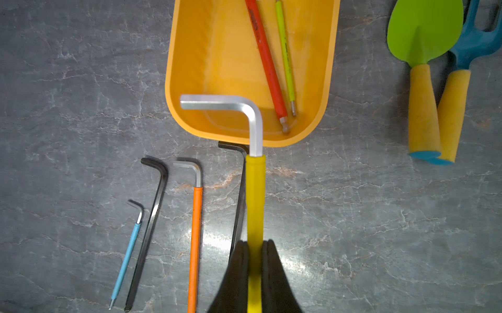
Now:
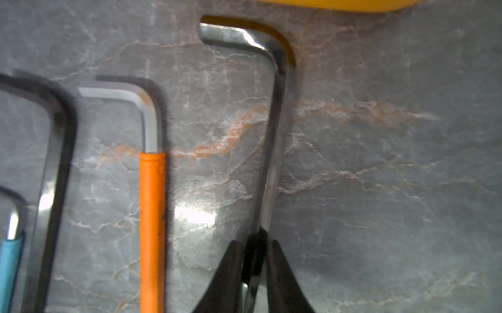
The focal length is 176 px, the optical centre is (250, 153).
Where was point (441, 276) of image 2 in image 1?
[313, 237]
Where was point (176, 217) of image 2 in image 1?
[205, 213]
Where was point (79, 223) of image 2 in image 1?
[165, 216]
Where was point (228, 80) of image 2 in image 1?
[226, 159]
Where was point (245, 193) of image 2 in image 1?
[233, 202]
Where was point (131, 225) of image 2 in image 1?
[187, 217]
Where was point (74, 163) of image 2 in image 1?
[165, 191]
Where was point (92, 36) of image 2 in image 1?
[177, 143]
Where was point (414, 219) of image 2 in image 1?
[299, 212]
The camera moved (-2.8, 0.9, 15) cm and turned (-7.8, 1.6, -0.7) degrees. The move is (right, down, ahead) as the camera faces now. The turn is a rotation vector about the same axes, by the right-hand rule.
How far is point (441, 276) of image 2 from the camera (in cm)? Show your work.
Same point in image 1: (313, 237)
Lens distortion: small, but non-square pixels can throw off triangulation
Depth by eye ≈ 9.4 cm
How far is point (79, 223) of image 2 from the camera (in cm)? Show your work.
Same point in image 1: (165, 216)
Lens distortion: small
With the camera's turn undone = (165, 216) rotated by (7.8, -1.6, 0.7) degrees = (162, 190)
Shift in x = 162 - 79 = 83 px
Pixels from centre = 162 - 250 = -88 px
Depth = (focal length * move right - pixels from centre * move ahead) / shift = (176 * (-2.8) - (-88) * 15) / 83 = (-492.8 - (-1320)) / 83 = 827.2 / 83 = 10.0 cm
